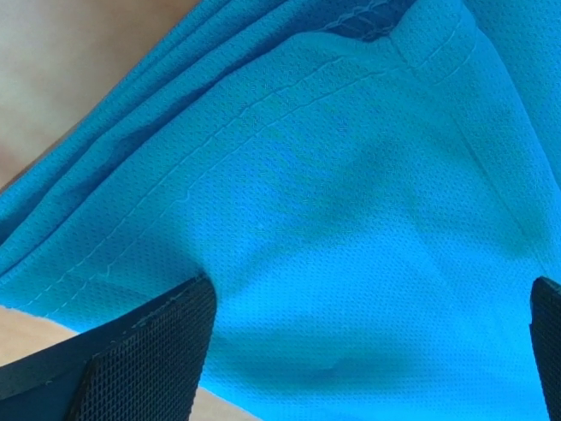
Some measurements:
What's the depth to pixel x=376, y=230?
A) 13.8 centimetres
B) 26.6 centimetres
A) 13.8 centimetres
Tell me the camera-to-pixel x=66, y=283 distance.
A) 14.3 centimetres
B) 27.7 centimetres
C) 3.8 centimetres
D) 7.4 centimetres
A) 14.3 centimetres
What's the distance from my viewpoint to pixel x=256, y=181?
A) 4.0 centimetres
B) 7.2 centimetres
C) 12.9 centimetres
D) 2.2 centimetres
C) 12.9 centimetres
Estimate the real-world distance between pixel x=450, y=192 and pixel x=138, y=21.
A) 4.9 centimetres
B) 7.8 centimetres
B) 7.8 centimetres
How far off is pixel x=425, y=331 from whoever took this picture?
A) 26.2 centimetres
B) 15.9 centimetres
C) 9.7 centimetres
B) 15.9 centimetres
